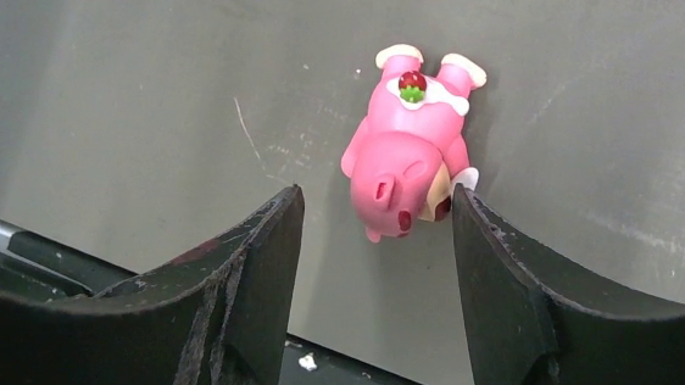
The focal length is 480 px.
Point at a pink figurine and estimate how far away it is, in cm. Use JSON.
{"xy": [405, 160], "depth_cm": 14.3}
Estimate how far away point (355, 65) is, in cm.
18.4
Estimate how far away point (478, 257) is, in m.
0.11
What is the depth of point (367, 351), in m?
0.17
